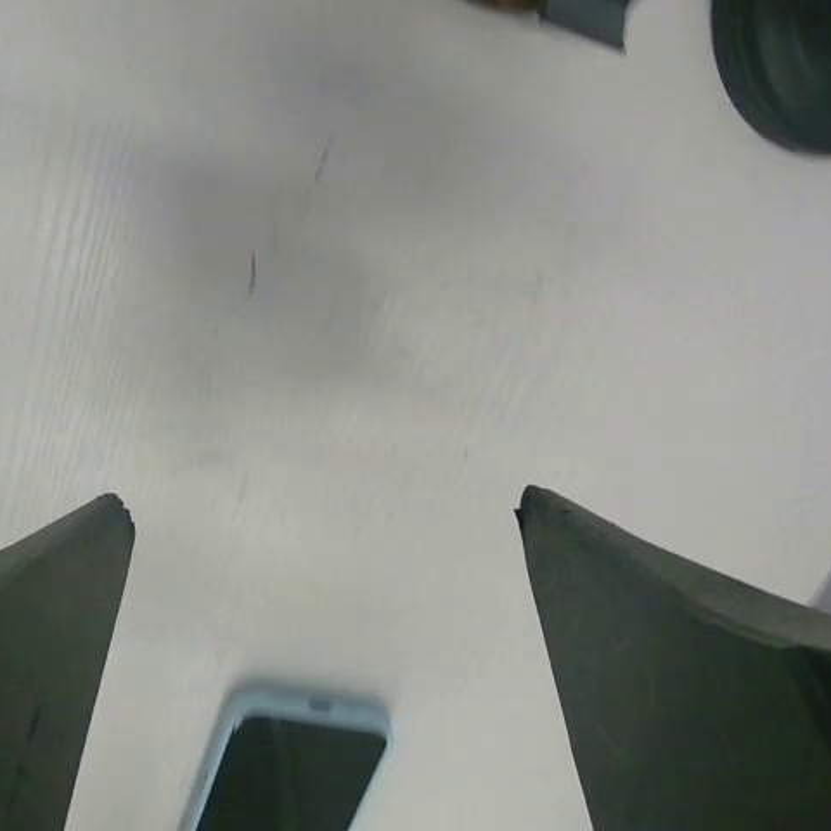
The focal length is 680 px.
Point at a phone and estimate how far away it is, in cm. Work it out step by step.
Location: (291, 757)
Edges: (206, 754), (372, 780)
Apparent span = sqrt((372 - 206)^2 + (780 - 754)^2) = 168 px
Actual span ≈ 7.5 cm
Distance = focal length * actual span / apparent span = 680 * 7.5 / 168 = 30.4 cm
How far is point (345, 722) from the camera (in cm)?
28.9
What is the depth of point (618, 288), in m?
0.243
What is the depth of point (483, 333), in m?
0.243
